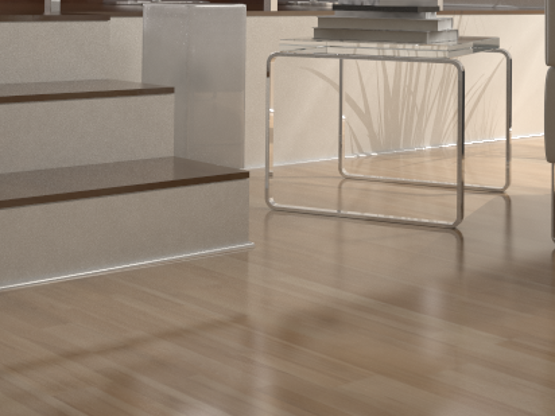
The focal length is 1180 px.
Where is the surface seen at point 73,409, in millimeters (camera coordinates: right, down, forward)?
(-253, 243, 1530)

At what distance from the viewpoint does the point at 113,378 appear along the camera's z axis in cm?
165

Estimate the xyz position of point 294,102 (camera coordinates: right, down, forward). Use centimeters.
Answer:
(5, -31, 353)

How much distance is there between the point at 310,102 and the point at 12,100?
1411 millimetres

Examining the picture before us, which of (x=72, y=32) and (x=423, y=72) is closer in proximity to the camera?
(x=72, y=32)

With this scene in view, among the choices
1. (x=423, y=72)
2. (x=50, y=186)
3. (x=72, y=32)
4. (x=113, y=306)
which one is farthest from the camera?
(x=423, y=72)

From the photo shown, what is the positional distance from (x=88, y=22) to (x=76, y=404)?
4.37 feet

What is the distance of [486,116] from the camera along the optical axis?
164 inches

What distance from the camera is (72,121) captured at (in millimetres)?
2413

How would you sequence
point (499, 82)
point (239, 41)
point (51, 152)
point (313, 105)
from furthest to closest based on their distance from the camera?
point (499, 82) → point (313, 105) → point (239, 41) → point (51, 152)

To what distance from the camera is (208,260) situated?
2.33m

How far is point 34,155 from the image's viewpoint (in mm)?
2365

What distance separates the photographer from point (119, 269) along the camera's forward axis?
223 cm

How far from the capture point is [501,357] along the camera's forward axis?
180 centimetres

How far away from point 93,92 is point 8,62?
0.26m

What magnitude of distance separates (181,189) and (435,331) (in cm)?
62

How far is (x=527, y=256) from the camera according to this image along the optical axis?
8.02ft

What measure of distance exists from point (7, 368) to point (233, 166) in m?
1.37

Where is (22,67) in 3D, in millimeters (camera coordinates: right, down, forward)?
(-566, -303, 2594)

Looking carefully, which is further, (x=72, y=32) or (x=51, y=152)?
(x=72, y=32)

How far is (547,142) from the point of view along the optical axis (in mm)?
2375

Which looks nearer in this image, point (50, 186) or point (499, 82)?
point (50, 186)

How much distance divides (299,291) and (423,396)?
525mm
